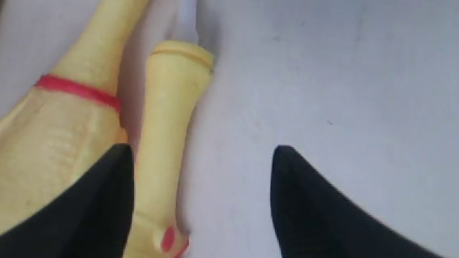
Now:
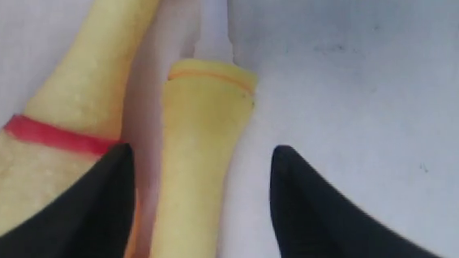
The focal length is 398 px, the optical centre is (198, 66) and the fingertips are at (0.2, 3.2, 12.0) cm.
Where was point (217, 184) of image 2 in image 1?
[183, 128]
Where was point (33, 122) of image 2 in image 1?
[56, 79]
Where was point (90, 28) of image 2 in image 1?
[98, 18]
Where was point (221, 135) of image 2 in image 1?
[187, 96]
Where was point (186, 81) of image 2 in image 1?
[164, 56]
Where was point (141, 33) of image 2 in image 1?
[133, 23]
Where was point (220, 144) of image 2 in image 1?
[186, 102]
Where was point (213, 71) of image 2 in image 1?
[184, 51]
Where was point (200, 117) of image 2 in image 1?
[173, 81]
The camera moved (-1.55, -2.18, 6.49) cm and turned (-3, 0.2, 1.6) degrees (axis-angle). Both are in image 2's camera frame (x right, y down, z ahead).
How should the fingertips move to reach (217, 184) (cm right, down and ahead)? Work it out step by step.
Same point in image 1: (183, 128)
Lens distortion: small
With the camera's turn undone = (183, 128) rotated by (3, -0.2, -1.6) degrees = (183, 107)
Disparity in y = 107 - 184 = -77 px
Pixels from centre = 107 - 66 = 41 px
Depth = (focal length × move down - pixels from centre × move ahead) / disparity = (398 × (-2.18) - 41 × 6.49) / (-77) = (-867.64 - 266.09) / (-77) = -1133.73 / (-77) = 14.7 cm
Right of the camera = (x - centre x) × depth / focal length = (217 - 198) × 14.7 / 398 = 0.7 cm
Down from the camera = (y - centre y) × depth / focal length = (184 - 66) × 14.7 / 398 = 4.4 cm
Offset = (right, down, depth) - fingertips = (0.7, 4.4, 14.7) - (0.2, 3.2, 12.0) = (0.5, 1.2, 2.7) cm
Between the fingers? no
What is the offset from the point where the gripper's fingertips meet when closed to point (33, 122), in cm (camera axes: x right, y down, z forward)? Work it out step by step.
Same point in image 1: (56, 79)
Lens distortion: small
With the camera's turn undone = (56, 79) rotated by (3, -0.2, -1.6) degrees = (55, 62)
Disparity in y = 62 - 122 = -60 px
Pixels from centre = 62 - 66 = -4 px
Depth = (focal length × move down - pixels from centre × move ahead) / disparity = (398 × (-2.18) - (-4) × 6.49) / (-60) = (-867.64 - (-25.96)) / (-60) = -841.68 / (-60) = 14.0 cm
Right of the camera = (x - centre x) × depth / focal length = (33 - 198) × 14.0 / 398 = -5.8 cm
Down from the camera = (y - centre y) × depth / focal length = (122 - 66) × 14.0 / 398 = 2.0 cm
Offset = (right, down, depth) - fingertips = (-5.8, 2.0, 14.0) - (0.2, 3.2, 12.0) = (-6.0, -1.2, 2.0) cm
Between the fingers? no
